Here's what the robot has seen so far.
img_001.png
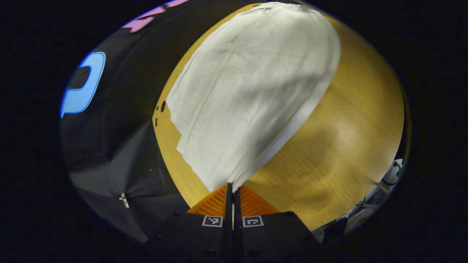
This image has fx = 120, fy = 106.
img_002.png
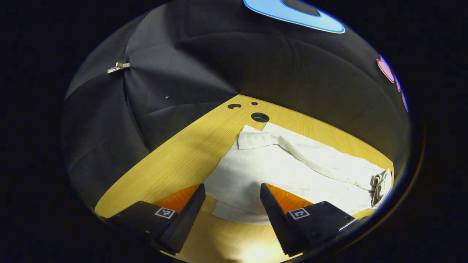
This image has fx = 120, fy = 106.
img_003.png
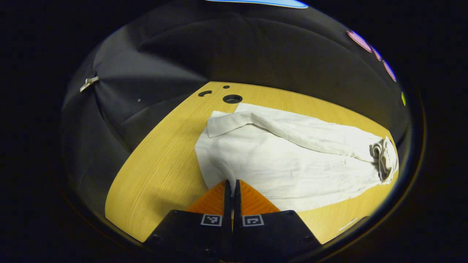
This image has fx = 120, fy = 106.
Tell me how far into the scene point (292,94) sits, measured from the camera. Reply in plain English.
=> 0.327 metres from the camera.
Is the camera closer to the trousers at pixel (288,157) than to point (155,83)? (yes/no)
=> Yes
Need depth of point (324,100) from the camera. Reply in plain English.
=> About 0.307 metres.
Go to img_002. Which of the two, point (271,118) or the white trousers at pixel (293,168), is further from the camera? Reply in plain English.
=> Point (271,118) is further away.
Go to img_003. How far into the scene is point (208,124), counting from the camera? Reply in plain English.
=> The depth is 0.211 metres.
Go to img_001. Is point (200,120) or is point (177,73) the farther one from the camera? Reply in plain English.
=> Point (177,73) is the more distant one.
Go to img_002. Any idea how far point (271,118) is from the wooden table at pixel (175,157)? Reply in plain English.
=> 0.267 metres or so.
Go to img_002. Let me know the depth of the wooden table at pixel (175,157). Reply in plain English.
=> It's about 0.194 metres away.
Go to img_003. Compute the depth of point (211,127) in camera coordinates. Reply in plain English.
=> It's 0.207 metres away.
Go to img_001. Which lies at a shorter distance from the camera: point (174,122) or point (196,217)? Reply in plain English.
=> Point (196,217) is the nearer one.
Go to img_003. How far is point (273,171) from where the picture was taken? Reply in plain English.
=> 0.151 metres.
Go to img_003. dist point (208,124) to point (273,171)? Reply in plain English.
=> Just about 0.143 metres.
